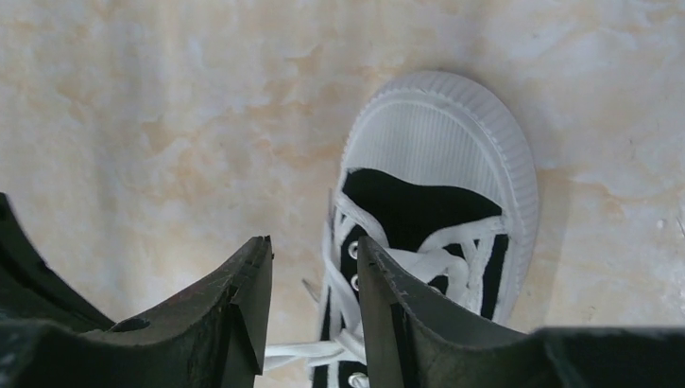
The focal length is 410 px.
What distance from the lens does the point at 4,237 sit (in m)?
0.17

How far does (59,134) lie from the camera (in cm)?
38.3

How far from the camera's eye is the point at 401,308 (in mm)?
83

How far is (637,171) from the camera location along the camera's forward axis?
18.4 cm

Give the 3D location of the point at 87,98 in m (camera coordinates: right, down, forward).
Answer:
(-0.230, -0.085, 0.352)

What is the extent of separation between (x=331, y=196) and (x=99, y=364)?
21.8cm

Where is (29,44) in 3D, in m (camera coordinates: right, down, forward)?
(-0.307, -0.147, 0.379)

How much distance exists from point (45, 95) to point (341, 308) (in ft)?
1.24

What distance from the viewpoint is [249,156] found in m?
0.28

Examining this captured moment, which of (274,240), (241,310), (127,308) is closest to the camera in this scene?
(241,310)

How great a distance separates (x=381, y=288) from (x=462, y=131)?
0.10 m

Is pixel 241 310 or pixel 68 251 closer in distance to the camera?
pixel 241 310

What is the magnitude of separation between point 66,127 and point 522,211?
0.40m

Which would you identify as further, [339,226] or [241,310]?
[339,226]

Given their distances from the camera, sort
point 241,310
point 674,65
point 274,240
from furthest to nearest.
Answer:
point 274,240 > point 674,65 > point 241,310

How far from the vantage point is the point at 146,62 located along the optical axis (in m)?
0.31

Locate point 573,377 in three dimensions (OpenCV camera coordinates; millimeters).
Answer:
(18, 14, 32)

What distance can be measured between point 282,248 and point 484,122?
0.16m

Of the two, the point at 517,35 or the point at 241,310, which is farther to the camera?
the point at 517,35

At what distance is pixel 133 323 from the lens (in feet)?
0.24

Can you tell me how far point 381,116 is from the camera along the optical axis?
0.19 meters

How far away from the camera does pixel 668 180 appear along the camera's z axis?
180 millimetres

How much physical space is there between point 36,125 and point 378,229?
39.9cm
